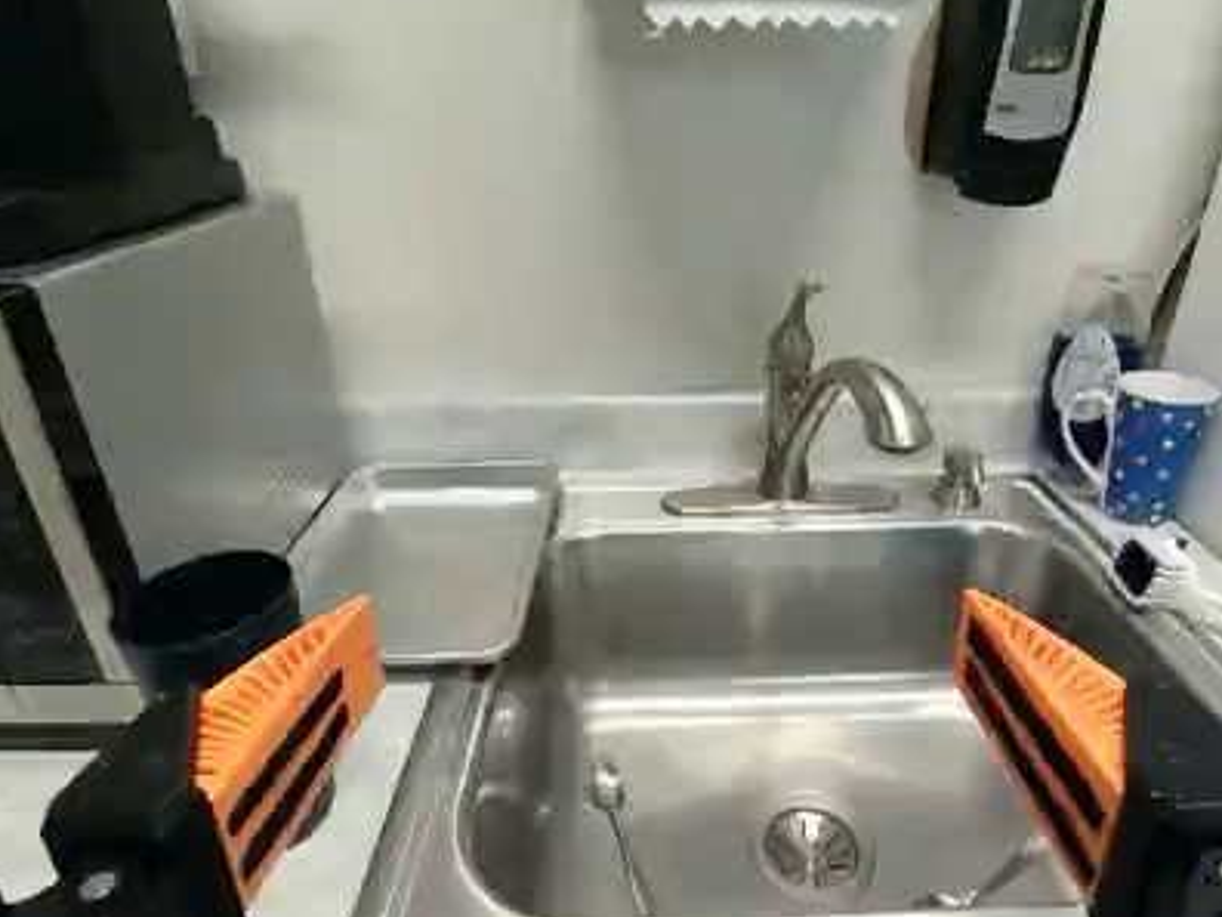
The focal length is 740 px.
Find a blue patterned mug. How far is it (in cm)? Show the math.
Pixel: (1158, 415)
Edge pixels: (1102, 501), (1155, 372)
Span in the image = √((1155 - 1102)² + (501 - 372)²) = 139 px
True span ≈ 14.0 cm
Distance = focal length · true span / span in the image = 740 · 14.0 / 139 = 74.5 cm
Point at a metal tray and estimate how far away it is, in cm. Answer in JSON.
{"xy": [436, 541], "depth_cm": 74.8}
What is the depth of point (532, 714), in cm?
64.8
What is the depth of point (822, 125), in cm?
74.8
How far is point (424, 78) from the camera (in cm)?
71.5
